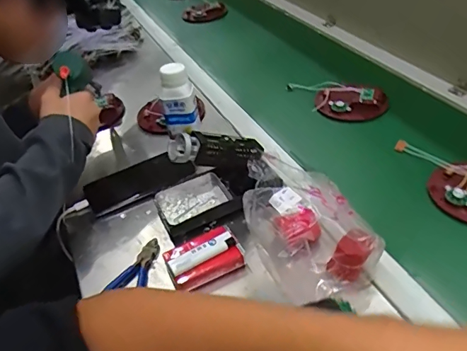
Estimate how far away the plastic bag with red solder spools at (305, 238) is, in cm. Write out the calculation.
Edge pixels: (249, 161), (360, 290)
Physical size ≈ 20.4 cm
Size in the image = √((360 − 249)² + (290 − 161)²) = 170 px
Focal length ≈ 430 px
Depth = focal length × physical size ÷ size in the image = 430 × 20.4 ÷ 170 = 51.6 cm
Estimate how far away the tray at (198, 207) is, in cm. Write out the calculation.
Edge pixels: (168, 233), (241, 195)
Physical size ≈ 11.4 cm
Size in the image = √((241 − 168)² + (233 − 195)²) = 82 px
Depth = focal length × physical size ÷ size in the image = 430 × 11.4 ÷ 82 = 59.8 cm
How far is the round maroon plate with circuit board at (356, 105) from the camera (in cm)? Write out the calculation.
Edge pixels: (314, 103), (388, 103)
Physical size ≈ 12.9 cm
Size in the image = 388 − 314 = 74 px
Depth = focal length × physical size ÷ size in the image = 430 × 12.9 ÷ 74 = 75.0 cm
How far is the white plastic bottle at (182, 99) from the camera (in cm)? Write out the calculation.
Edge pixels: (171, 62), (184, 131)
Physical size ≈ 10.8 cm
Size in the image = √((184 − 171)² + (131 − 62)²) = 70 px
Depth = focal length × physical size ÷ size in the image = 430 × 10.8 ÷ 70 = 66.3 cm
